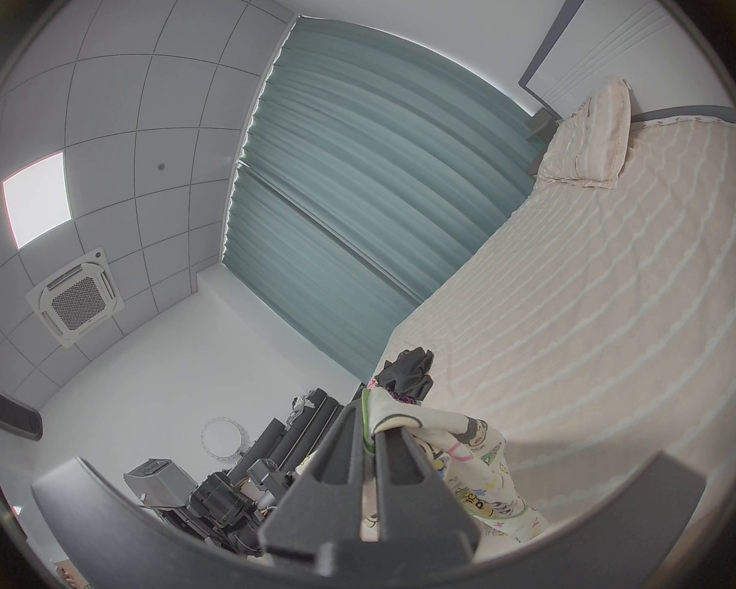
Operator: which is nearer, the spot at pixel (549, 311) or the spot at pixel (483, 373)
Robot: the spot at pixel (549, 311)
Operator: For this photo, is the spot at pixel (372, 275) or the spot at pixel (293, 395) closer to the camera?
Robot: the spot at pixel (372, 275)
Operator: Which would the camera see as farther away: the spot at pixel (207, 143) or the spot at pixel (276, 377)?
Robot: the spot at pixel (276, 377)
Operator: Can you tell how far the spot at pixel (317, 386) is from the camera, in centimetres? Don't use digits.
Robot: two hundred fifty-three centimetres
